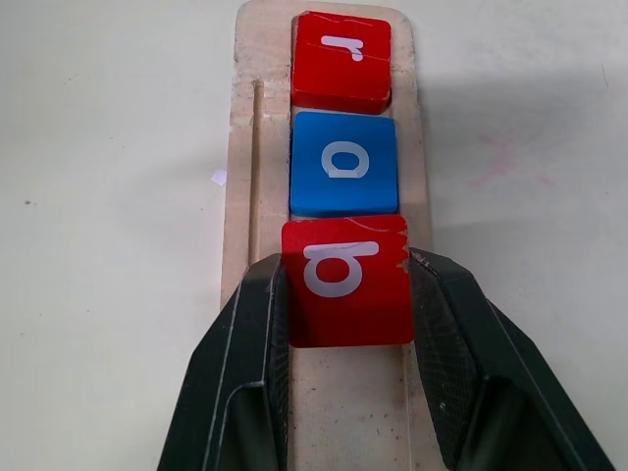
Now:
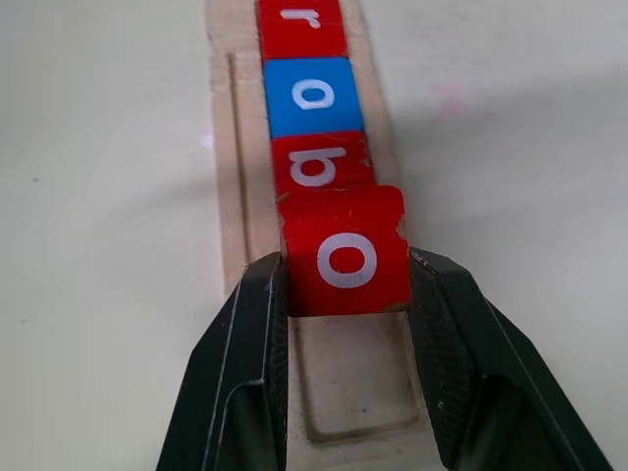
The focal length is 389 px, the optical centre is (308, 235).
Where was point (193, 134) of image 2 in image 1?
[206, 172]
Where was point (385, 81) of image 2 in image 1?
[429, 129]
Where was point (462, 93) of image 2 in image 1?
[517, 152]
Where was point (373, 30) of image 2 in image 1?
[423, 65]
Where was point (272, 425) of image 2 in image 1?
on the gripper
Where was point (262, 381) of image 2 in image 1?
on the gripper
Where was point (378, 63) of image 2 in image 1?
[424, 106]
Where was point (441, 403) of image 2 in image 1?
on the gripper
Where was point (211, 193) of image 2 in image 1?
[218, 244]
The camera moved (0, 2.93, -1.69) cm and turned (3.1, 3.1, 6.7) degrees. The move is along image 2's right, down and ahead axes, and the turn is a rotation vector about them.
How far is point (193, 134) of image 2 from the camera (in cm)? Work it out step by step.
Match in image 1: (206, 172)
Lens distortion: small
With the camera's turn undone = (206, 172) rotated by (-3.1, -3.1, -6.7) degrees = (178, 206)
Parallax in y = 206 - 134 = 72 px
Pixels from centre = 206 - 235 = -29 px
Depth = (focal length * move down - pixels from centre * move ahead) / parallax = (389 * 2.93 - (-29) * (-1.69)) / 72 = (1139.77 - 49.01) / 72 = 1090.76 / 72 = 15.1 cm
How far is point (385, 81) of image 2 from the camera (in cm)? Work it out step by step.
Match in image 1: (429, 129)
Lens distortion: small
With the camera's turn undone = (429, 129) rotated by (-3.1, -3.1, -6.7) degrees = (393, 141)
Parallax in y = 141 - 81 = 60 px
Pixels from centre = 141 - 235 = -94 px
Depth = (focal length * move down - pixels from centre * move ahead) / parallax = (389 * 2.93 - (-94) * (-1.69)) / 60 = (1139.77 - 158.86) / 60 = 980.91 / 60 = 16.3 cm
